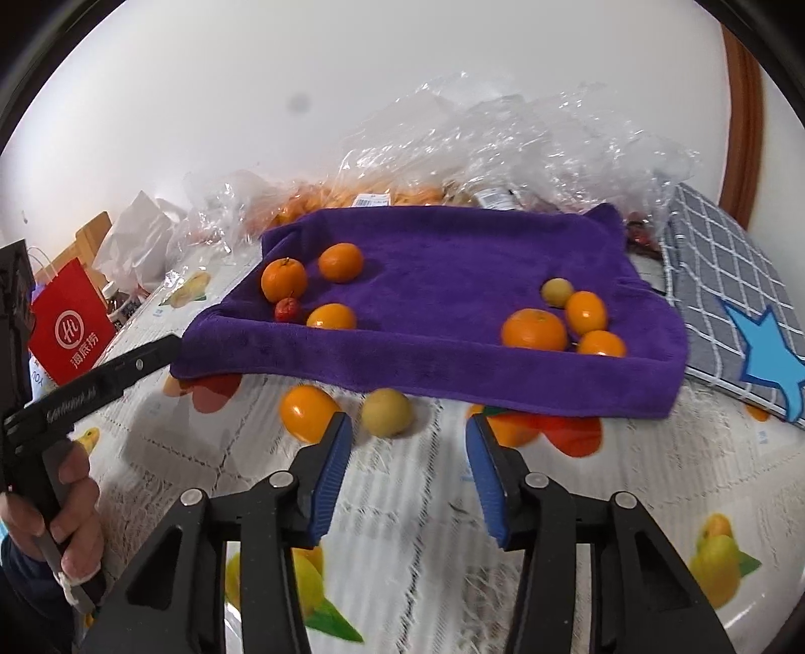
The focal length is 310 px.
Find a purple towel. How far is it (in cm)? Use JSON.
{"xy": [431, 298], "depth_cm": 24.9}
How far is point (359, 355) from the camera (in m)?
0.18
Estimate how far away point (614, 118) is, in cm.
20.4
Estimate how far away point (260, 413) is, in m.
0.19
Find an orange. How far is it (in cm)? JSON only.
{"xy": [529, 328], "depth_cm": 17.7}
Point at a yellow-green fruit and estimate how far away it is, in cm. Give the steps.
Location: (387, 414)
Opposite edges: (361, 413), (412, 413)
Size in pixels = 412 - 361 = 51 px
True size: about 2.7 cm
Depth = focal length * true size / size in pixels = 310 * 2.7 / 51 = 16.4 cm
